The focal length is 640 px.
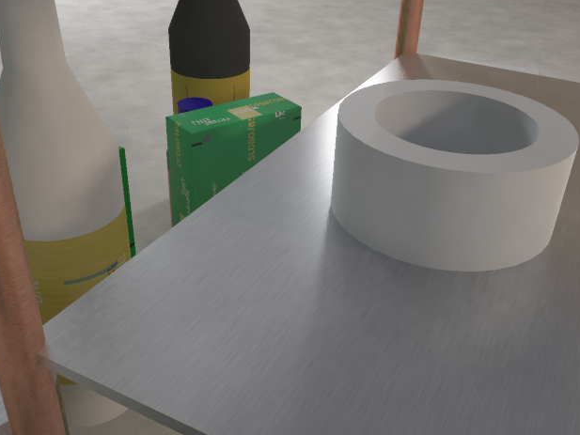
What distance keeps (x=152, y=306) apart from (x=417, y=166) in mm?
119

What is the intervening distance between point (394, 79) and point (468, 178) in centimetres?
25.2

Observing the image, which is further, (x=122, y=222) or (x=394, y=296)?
(x=122, y=222)

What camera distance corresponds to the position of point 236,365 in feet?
0.740

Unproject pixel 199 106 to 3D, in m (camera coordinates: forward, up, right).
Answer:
(0.542, 0.093, -0.076)

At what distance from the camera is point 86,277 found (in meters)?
0.376

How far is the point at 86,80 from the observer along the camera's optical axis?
1.006m

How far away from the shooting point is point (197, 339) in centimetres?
23.6

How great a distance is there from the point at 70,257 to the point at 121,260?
0.037m

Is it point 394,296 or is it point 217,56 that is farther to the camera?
point 217,56

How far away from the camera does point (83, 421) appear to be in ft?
1.414

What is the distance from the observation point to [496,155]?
0.268 meters

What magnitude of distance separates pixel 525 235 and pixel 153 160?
57.3 cm

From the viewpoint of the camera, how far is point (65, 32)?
48.22 inches

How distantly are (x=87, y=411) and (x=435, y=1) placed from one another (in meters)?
1.398

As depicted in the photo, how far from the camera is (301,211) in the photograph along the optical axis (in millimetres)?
317

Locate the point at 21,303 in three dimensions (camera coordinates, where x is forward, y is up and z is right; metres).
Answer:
(0.214, -0.029, -0.089)

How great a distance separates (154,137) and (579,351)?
0.677 m

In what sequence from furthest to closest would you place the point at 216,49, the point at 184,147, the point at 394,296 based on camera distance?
the point at 216,49
the point at 184,147
the point at 394,296

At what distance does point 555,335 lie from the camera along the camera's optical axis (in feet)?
0.803

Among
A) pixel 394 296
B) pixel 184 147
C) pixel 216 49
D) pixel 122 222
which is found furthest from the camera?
pixel 216 49

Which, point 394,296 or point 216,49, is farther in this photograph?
point 216,49

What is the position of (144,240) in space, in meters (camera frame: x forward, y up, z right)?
(0.629, -0.022, -0.142)
